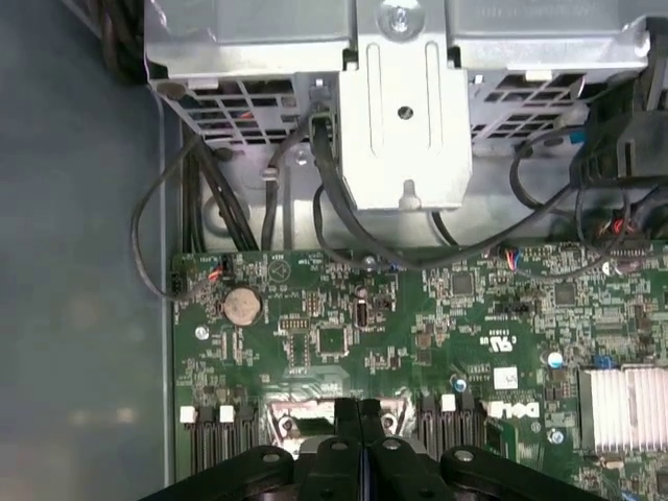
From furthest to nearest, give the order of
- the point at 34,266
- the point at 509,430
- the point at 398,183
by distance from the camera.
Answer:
the point at 509,430 > the point at 398,183 > the point at 34,266

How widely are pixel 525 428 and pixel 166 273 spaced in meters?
0.215

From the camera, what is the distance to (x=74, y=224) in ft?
0.475

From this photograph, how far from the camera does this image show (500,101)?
0.616 ft

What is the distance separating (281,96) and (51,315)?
12.0 cm

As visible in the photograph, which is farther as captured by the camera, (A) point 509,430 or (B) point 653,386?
(B) point 653,386

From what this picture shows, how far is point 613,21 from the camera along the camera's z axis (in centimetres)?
15.5

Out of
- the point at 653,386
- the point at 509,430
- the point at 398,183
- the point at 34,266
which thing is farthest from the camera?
the point at 653,386

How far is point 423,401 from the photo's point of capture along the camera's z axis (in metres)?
0.213

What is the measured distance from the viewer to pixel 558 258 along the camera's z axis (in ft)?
0.762

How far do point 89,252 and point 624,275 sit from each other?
0.882 feet

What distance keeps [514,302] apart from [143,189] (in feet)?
0.673

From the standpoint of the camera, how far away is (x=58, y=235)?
0.135 m

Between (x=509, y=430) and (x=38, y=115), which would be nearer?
(x=38, y=115)

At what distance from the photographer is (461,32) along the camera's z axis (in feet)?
0.509

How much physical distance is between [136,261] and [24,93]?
8.9 centimetres

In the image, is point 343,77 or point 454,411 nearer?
point 343,77

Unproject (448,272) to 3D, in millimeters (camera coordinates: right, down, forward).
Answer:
(65, 10, 232)

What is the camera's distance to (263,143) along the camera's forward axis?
0.239m

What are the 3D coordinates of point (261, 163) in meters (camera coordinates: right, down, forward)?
(-0.042, -0.056, 0.251)

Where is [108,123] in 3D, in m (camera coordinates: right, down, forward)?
(-0.093, -0.055, 0.171)

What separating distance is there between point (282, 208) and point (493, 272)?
0.127m

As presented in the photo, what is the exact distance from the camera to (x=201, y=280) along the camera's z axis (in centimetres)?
20.9
